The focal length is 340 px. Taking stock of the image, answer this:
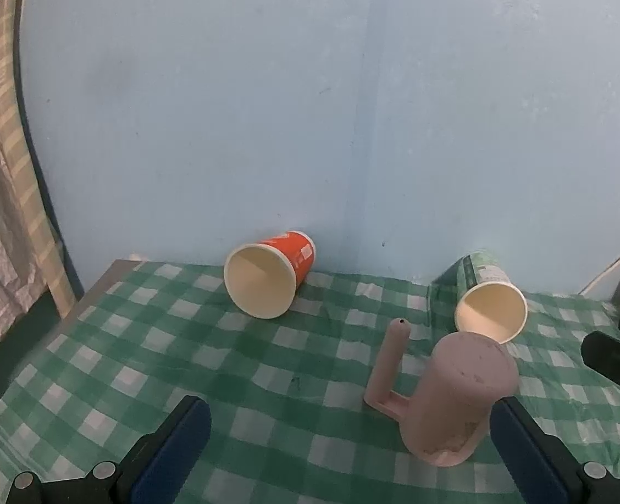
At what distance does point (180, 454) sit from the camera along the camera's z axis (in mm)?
78

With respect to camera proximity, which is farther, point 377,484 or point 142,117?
point 142,117

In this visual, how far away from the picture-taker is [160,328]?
354 mm

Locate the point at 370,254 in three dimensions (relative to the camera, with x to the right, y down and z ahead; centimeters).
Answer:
(8.4, 0.3, 46.6)

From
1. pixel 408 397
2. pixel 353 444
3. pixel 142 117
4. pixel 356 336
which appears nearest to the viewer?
pixel 353 444

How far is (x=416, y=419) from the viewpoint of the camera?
22.6 cm

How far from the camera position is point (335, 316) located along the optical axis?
15.39 inches

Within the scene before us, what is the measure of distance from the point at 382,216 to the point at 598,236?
0.37 m

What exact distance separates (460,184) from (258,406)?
14.06 inches

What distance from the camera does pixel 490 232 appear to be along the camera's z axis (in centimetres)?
43.1

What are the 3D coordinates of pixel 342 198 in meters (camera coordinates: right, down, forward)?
(0.040, -0.069, 0.432)

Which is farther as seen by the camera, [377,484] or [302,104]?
[302,104]

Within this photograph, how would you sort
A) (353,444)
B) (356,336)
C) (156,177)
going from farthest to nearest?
1. (156,177)
2. (356,336)
3. (353,444)

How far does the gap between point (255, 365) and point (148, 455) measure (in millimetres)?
260

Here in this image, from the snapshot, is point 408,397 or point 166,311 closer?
point 408,397

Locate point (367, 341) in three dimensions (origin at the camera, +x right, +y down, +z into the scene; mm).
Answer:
(63, 97, 357)

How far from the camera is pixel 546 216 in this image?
406 mm

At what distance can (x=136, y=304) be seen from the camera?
39.1 centimetres

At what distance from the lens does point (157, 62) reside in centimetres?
36.0

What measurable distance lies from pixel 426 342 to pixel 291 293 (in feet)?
0.54

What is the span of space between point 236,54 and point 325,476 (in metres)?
0.45

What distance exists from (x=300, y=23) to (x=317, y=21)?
0.062ft

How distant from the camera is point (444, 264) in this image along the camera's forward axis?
46.0cm
